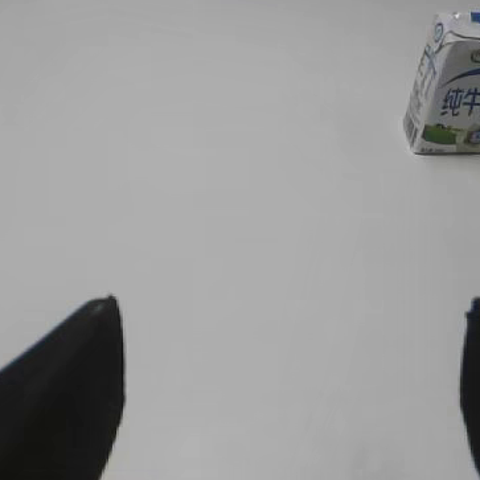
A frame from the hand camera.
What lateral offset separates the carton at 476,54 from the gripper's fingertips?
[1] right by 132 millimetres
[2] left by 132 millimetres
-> [1] right by 132 millimetres
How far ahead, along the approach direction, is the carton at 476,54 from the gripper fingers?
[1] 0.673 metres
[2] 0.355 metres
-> [2] 0.355 metres
